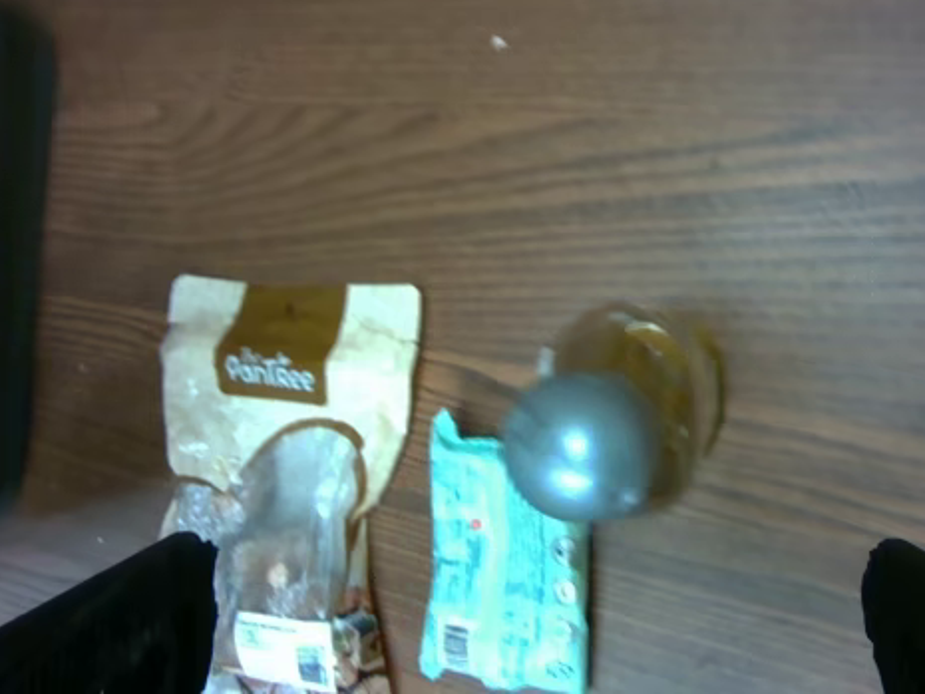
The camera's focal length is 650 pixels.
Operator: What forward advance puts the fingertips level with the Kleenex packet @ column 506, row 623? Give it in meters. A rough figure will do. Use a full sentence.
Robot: The fingertips would draw level with the Kleenex packet @ column 506, row 623 after a forward move of 0.13 meters.
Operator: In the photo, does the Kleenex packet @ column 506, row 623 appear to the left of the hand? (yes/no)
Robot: yes
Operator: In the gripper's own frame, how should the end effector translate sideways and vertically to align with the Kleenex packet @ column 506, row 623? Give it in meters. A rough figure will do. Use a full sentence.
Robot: To center the Kleenex packet @ column 506, row 623 on the tool axis, the gripper moves 0.02 meters to the left and 0.16 meters down.
